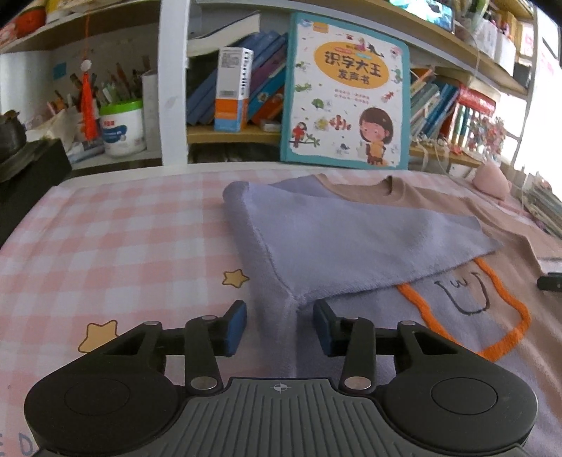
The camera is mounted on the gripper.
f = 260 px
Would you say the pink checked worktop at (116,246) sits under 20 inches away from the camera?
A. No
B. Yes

B.

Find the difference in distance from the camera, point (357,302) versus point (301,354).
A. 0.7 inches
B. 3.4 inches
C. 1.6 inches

C.

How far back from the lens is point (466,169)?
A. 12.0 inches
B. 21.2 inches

B.

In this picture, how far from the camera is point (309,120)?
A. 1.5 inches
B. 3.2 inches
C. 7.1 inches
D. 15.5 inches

D.

